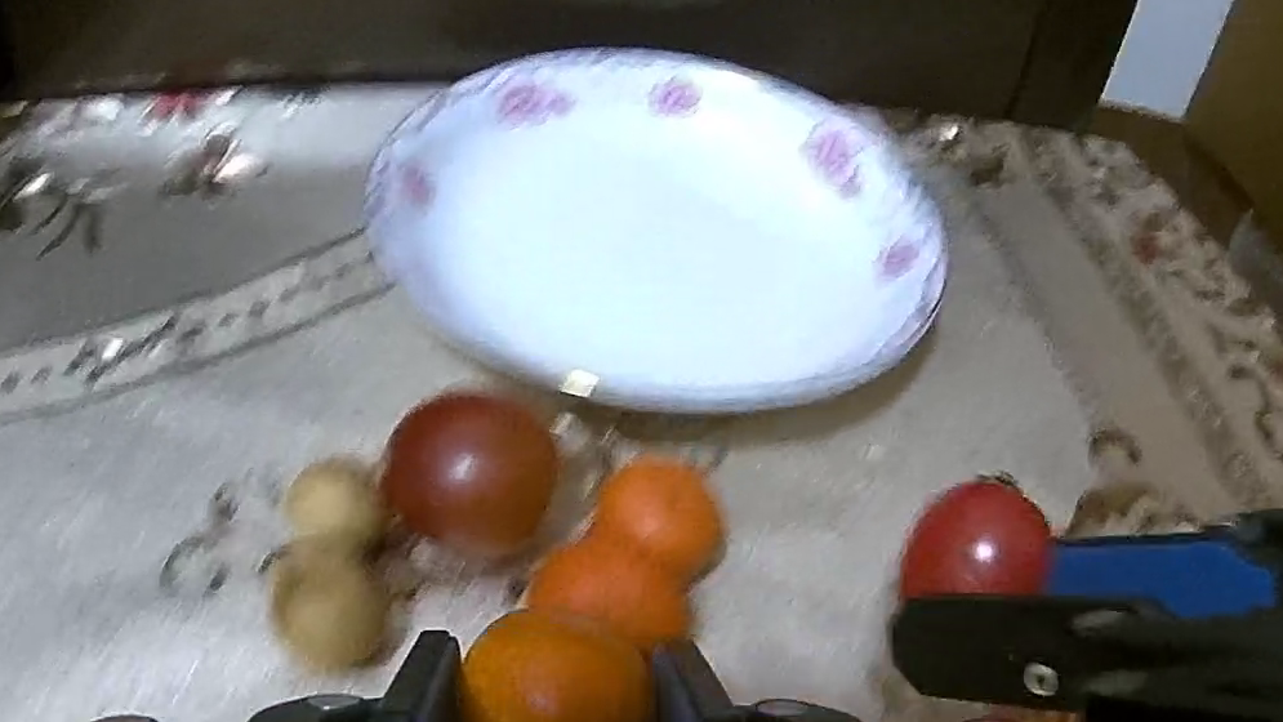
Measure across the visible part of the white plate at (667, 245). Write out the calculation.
Real size ~ 17.7 cm
Edge pixels: (366, 187), (947, 278)
Apparent size = sqrt((947 - 366)**2 + (278 - 187)**2) = 588 px
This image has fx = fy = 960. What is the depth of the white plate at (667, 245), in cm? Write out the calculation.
Depth = focal length * real size / apparent size = 960 * 17.7 / 588 = 28.9 cm
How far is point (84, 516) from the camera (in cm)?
23.0
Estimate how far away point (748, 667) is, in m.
0.22
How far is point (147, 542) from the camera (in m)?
0.23
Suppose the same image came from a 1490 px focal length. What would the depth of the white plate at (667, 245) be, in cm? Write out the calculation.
Depth = focal length * real size / apparent size = 1490 * 17.7 / 588 = 44.9 cm
